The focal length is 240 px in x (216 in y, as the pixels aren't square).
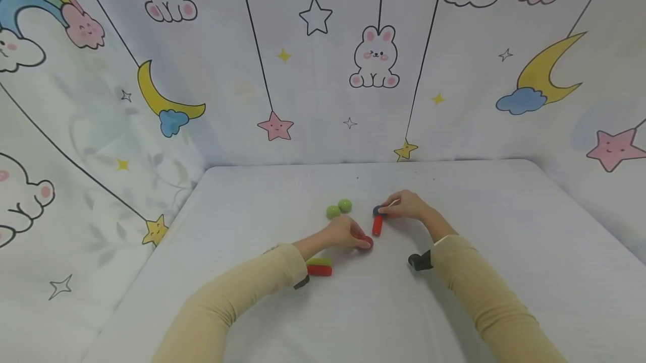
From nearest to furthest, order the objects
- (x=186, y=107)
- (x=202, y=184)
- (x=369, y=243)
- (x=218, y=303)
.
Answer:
(x=218, y=303)
(x=369, y=243)
(x=186, y=107)
(x=202, y=184)

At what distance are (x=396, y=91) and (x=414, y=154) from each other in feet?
0.79

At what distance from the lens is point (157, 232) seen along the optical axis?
0.56 meters

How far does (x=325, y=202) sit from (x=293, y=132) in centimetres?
24.9

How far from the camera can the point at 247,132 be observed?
689 mm

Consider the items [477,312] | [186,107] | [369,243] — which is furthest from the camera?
[186,107]

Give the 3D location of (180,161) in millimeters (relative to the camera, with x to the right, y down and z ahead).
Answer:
(-391, -63, 661)

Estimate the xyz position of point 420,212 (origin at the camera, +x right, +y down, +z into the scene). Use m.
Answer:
(0.193, 0.066, 0.461)

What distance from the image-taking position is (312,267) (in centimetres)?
48.2

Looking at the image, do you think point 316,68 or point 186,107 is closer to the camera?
point 316,68

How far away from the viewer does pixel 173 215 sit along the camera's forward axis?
2.030ft

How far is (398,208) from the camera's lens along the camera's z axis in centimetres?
50.9

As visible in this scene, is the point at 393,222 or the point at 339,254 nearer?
the point at 339,254

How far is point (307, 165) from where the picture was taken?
774 mm

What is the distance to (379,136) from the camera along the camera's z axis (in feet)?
2.25

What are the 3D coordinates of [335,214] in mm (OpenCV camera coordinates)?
(34, 89, 573)

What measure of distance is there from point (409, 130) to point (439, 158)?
0.16m

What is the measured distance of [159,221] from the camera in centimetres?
56.9

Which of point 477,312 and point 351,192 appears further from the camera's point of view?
point 351,192

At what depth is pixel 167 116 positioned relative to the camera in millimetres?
620

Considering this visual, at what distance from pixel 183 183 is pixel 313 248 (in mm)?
481

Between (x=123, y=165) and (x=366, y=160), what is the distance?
609 mm

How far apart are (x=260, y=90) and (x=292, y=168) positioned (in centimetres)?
27.3
